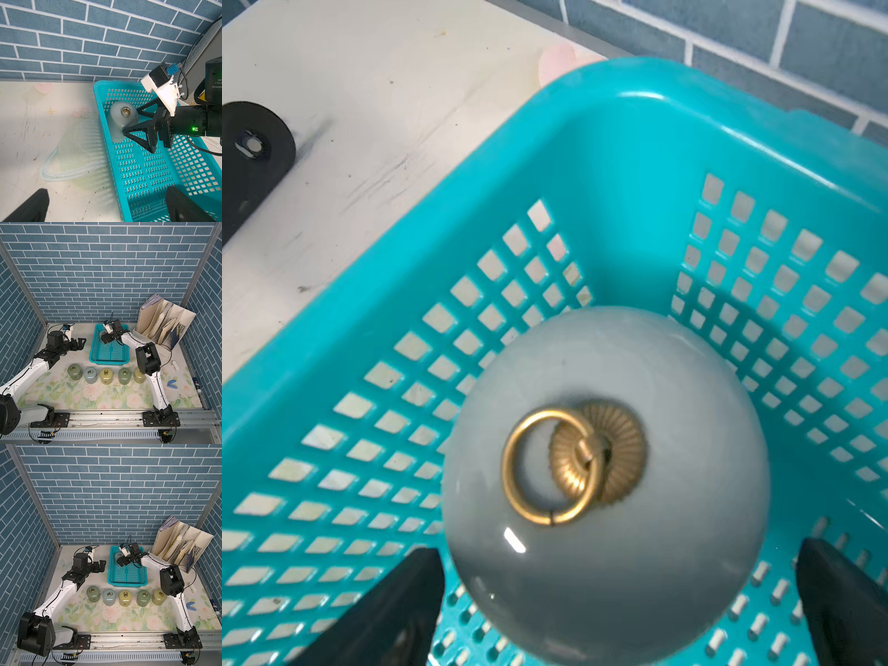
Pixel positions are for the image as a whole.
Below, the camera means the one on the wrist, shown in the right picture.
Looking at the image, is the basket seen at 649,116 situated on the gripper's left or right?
right
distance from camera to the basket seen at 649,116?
109 mm
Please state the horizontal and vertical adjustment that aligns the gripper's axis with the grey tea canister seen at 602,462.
1 mm to the left, then 32 mm up
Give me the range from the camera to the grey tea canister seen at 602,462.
78 mm
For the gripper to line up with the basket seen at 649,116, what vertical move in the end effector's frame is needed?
94 mm up
